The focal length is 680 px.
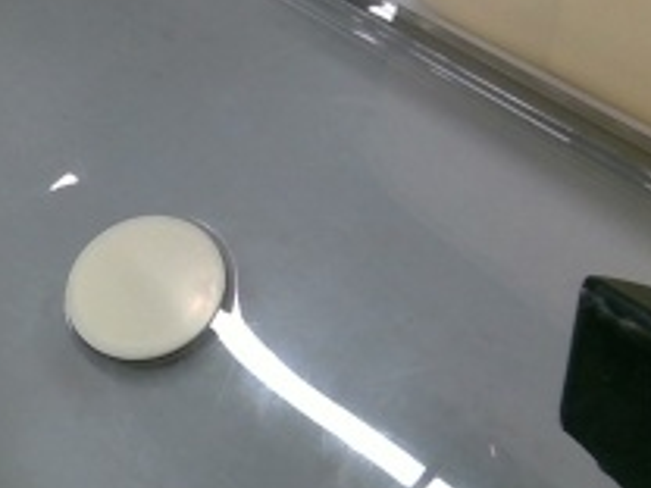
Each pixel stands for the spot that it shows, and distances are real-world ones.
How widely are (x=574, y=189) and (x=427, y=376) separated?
0.182 feet

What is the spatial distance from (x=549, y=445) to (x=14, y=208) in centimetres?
13.1

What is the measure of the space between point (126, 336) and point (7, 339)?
3.1 cm

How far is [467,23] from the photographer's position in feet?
0.61

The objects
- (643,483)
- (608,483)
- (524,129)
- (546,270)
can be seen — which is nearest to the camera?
(643,483)

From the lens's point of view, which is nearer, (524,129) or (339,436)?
(339,436)

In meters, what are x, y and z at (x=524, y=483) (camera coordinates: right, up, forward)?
(0.034, -0.042, 0.126)

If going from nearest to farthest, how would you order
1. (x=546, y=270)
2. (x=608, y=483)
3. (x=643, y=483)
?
1. (x=643, y=483)
2. (x=608, y=483)
3. (x=546, y=270)

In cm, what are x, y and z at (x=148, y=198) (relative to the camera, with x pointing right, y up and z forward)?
(-4.4, 1.1, 16.4)

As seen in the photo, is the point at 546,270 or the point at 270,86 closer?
the point at 546,270

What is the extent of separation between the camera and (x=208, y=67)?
188 mm

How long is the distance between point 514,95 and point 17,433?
13.8 cm

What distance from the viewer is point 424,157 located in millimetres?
167

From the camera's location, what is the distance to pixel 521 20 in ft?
0.57

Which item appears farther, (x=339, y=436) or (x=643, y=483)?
(x=339, y=436)

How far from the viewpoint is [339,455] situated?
0.13 m

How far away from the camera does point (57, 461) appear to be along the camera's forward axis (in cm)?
12.7

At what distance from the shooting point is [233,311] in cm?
14.6

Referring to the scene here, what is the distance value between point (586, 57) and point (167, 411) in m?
0.12

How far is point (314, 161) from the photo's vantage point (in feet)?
0.55

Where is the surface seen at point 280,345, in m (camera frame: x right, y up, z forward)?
(-0.010, -0.021, 0.141)

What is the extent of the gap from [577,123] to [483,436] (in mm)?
78

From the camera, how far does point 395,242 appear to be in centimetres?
15.4
